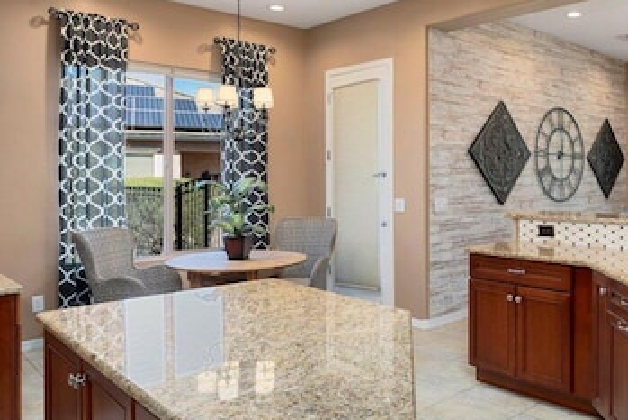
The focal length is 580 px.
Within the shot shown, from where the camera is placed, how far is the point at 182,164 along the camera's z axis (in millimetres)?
5588

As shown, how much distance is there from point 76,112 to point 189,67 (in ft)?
3.55

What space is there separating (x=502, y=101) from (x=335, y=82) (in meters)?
1.67

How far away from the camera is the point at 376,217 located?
214 inches

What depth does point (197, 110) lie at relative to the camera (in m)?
5.65

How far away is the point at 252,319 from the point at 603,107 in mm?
6462

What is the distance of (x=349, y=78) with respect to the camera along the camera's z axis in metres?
5.59

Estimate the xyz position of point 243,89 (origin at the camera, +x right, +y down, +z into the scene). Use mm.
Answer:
(-623, -1133, 5622)

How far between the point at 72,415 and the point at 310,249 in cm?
324

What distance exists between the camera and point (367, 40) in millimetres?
5395

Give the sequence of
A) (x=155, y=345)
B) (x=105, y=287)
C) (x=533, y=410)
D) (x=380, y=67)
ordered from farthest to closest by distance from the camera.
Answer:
(x=380, y=67)
(x=105, y=287)
(x=533, y=410)
(x=155, y=345)

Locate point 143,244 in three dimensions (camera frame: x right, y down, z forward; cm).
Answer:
(-145, 29, 546)

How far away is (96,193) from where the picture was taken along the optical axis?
493 centimetres

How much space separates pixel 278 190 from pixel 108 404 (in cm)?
444

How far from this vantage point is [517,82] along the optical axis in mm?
5689

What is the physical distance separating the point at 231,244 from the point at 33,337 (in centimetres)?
181

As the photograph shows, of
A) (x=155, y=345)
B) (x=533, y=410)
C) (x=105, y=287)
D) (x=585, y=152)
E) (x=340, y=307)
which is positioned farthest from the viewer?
(x=585, y=152)

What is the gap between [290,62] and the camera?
6066 millimetres

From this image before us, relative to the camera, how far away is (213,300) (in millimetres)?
2323

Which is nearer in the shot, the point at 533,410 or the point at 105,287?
the point at 533,410

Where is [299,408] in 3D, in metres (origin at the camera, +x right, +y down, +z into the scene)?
(-0.02, 0.41, 1.23)

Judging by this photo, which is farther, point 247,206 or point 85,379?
point 247,206

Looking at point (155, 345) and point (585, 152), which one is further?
point (585, 152)
